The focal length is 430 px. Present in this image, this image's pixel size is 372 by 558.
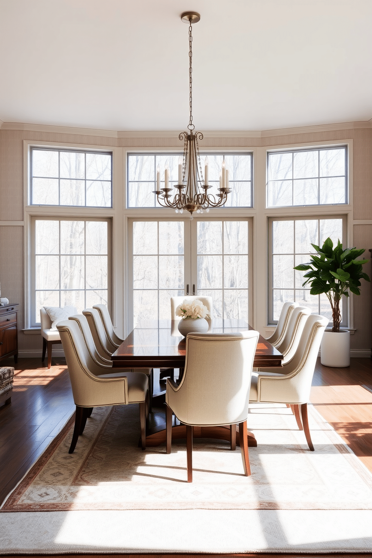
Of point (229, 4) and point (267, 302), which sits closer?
point (229, 4)

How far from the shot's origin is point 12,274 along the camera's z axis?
591 cm

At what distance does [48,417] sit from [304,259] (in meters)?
4.09

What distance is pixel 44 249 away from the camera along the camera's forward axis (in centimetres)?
611

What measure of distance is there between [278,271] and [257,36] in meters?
3.35

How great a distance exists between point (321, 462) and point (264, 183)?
423 cm

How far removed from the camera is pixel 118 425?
3.53 m

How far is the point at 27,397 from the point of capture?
168 inches

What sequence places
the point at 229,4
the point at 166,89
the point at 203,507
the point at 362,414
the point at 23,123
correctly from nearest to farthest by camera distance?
the point at 203,507, the point at 229,4, the point at 362,414, the point at 166,89, the point at 23,123

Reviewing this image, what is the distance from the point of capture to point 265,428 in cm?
344

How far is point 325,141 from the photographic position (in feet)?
19.6

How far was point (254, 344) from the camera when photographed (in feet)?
8.12

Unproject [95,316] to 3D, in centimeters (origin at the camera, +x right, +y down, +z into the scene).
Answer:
(-82, 34, 387)

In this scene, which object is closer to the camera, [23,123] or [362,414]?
[362,414]

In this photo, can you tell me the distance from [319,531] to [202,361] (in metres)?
0.99

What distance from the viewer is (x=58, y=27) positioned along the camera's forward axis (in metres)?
3.50

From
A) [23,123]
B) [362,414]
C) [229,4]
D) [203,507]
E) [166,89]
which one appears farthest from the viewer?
[23,123]

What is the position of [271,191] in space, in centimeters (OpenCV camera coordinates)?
(126, -128, 628)

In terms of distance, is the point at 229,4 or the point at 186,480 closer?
the point at 186,480

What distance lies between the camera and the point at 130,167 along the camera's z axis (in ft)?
20.7

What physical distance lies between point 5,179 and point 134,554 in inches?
207

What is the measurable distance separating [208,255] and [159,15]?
3444 mm

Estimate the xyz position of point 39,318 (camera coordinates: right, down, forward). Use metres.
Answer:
(-2.09, 0.56, 6.11)
